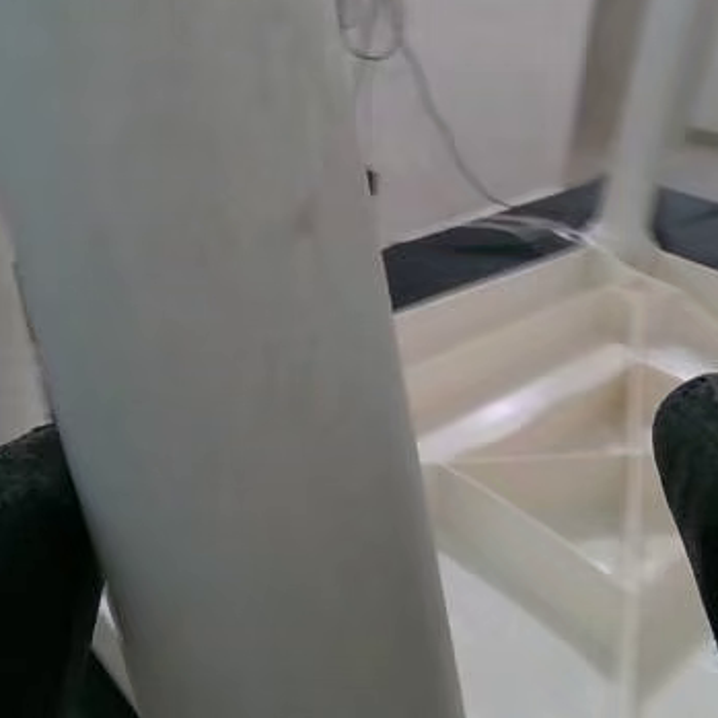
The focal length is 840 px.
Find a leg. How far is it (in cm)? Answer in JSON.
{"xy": [221, 324], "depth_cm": 7.3}
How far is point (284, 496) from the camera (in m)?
0.077
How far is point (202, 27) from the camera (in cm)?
6.9
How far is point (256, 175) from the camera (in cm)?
7.2
